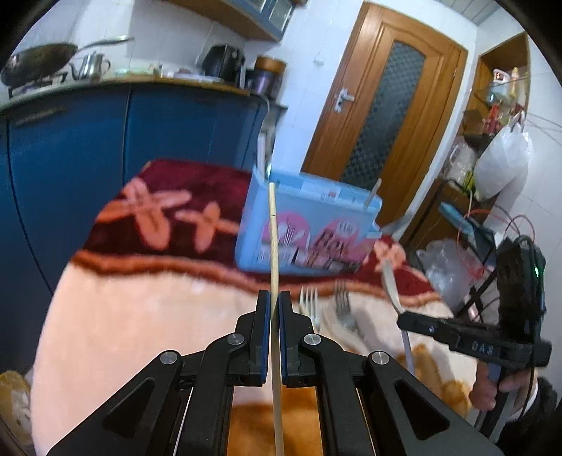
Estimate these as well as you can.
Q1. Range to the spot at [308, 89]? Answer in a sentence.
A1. The spot at [308, 89] is at a depth of 128.9cm.

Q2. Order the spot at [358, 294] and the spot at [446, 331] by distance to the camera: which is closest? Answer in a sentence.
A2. Of the spot at [358, 294] and the spot at [446, 331], the one in front from the camera's view is the spot at [446, 331].

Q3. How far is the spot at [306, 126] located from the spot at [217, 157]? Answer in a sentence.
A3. Measured point to point, the spot at [306, 126] and the spot at [217, 157] are 78.0cm apart.

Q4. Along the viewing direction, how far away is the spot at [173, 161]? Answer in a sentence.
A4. From where the picture was taken, the spot at [173, 161] is about 43.9cm away.

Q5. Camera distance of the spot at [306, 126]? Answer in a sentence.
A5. The spot at [306, 126] appears at a camera distance of 143.7cm.

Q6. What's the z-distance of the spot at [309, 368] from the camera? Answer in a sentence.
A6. The depth of the spot at [309, 368] is 6.6cm.

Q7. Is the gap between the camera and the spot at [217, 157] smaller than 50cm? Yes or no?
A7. no

